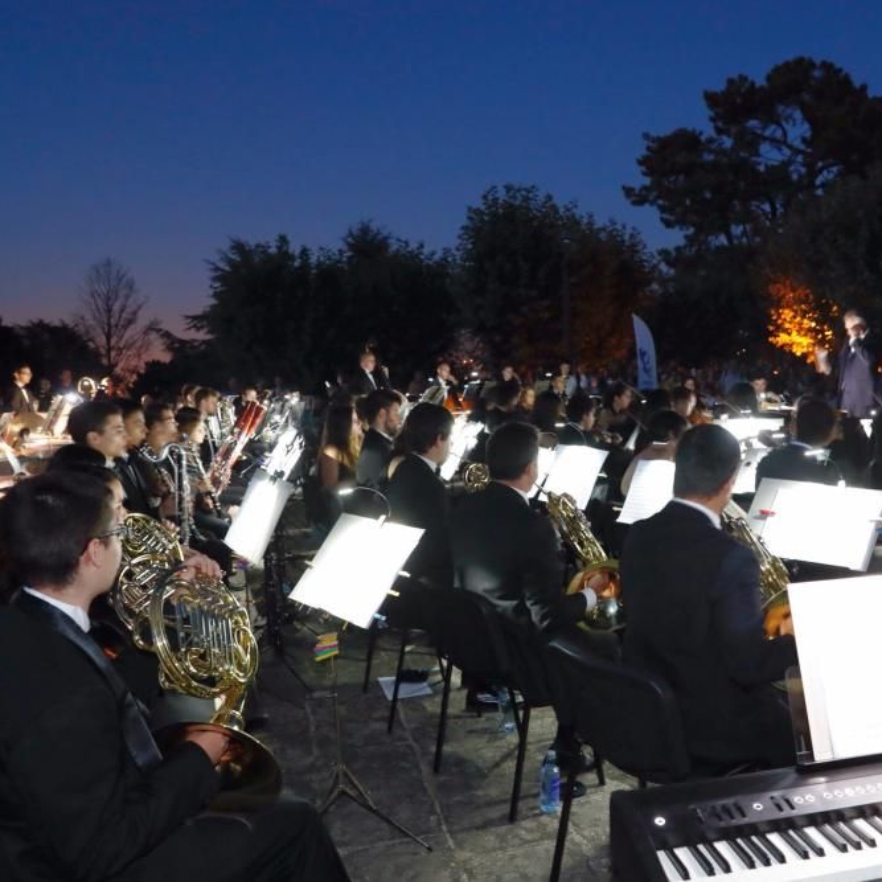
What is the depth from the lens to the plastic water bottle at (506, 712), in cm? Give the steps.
Edges: (505, 688), (509, 735)
Physical size across the line of sight ≈ 27.8 cm
Apparent size = sqrt((509 - 505)^2 + (735 - 688)^2) = 47 px
Focal length ≈ 900 px
Depth = focal length * physical size / apparent size = 900 * 27.8 / 47 = 532.3 cm
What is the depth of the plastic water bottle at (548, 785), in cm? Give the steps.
Edges: (550, 748), (550, 814)
Physical size across the line of sight ≈ 30.4 cm
Apparent size = 814 - 748 = 66 px
Depth = focal length * physical size / apparent size = 900 * 30.4 / 66 = 414.5 cm
